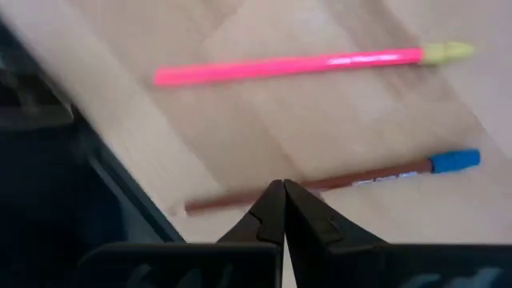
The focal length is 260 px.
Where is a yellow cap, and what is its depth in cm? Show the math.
Location: (445, 53)
Edge pixels: (423, 55), (473, 49)
Size in pixels = √((473 − 423)² + (55 − 49)²) = 50 px
True size ≈ 2.5 cm
Distance = focal length × true size ÷ size in pixels = 260 × 2.5 ÷ 50 = 13.0 cm
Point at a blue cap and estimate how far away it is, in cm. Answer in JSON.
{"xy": [455, 161], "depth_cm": 14.0}
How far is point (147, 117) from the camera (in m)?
0.167
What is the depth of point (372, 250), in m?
0.039
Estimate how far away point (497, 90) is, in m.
0.135
